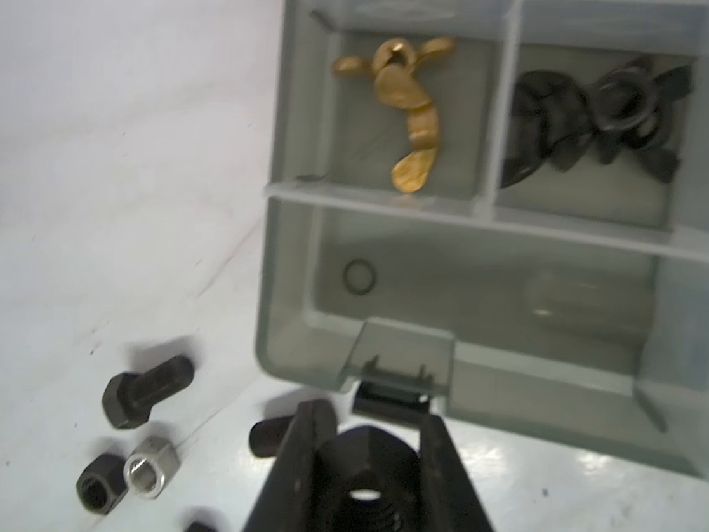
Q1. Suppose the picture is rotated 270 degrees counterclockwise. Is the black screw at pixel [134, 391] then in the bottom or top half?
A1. Top

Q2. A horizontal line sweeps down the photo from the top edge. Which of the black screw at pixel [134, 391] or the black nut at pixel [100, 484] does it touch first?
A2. The black screw

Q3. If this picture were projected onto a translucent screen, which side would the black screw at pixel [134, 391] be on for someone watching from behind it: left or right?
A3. Right

